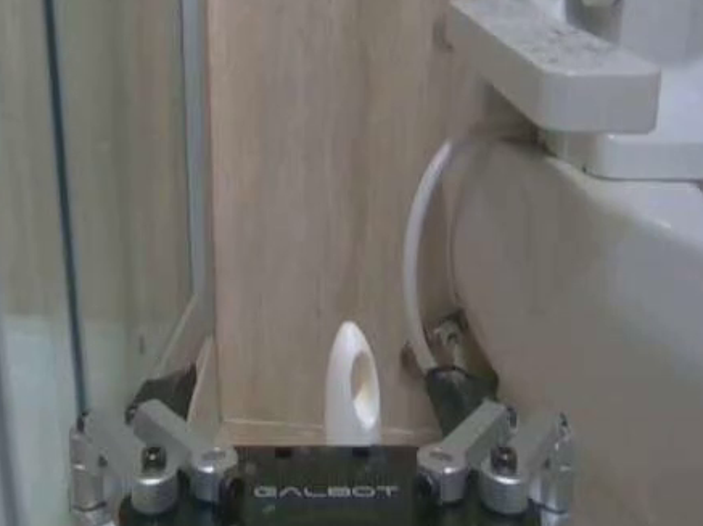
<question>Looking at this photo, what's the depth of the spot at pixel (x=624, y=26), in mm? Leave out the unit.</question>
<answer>453</answer>
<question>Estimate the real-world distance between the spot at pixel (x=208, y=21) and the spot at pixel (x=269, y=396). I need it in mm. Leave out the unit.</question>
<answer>417</answer>
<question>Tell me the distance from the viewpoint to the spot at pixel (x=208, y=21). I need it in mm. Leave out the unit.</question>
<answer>703</answer>
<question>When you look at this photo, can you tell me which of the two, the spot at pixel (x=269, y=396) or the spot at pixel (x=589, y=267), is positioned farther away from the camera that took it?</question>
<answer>spot at pixel (x=269, y=396)</answer>
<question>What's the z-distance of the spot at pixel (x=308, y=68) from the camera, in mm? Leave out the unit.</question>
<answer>714</answer>
